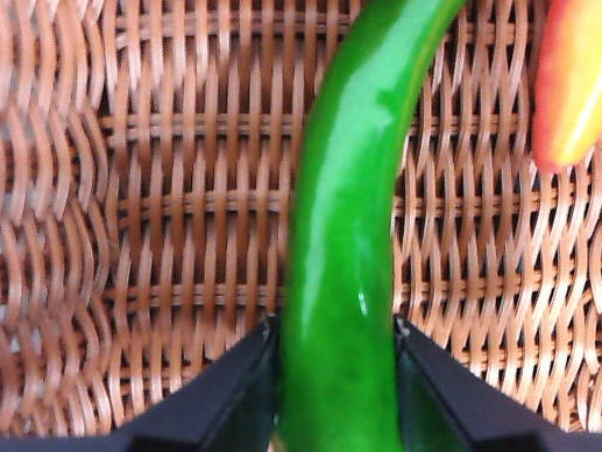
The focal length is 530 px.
Operator: Tell me which of the wicker basket at (130,178) and the glossy green pepper at (346,248) sits nearer to the lens.
Robot: The glossy green pepper.
Operator: Guess how far the surface at (291,25) is from the lens. (in centimeters) Round it. Write numbers in words.
Robot: Fourteen centimetres.
Operator: Need depth of the surface at (468,160) from the camera. (in centimeters) Round it. Write numbers in words.
Robot: Fourteen centimetres.
Operator: Say which is more distant from the camera: the surface at (37,221) or the surface at (254,372).
Robot: The surface at (37,221).
Operator: The glossy green pepper at (346,248) and the wicker basket at (130,178): distance? (in centimeters) Round it. Write numbers in words.
Robot: Six centimetres.
Operator: hey which is further back, the surface at (295,428) or the surface at (72,159)
Robot: The surface at (72,159).
Operator: Estimate the true distance between the surface at (254,372) and the surface at (295,428). (in centimeters) Round it. Write numbers in words.
Robot: Two centimetres.
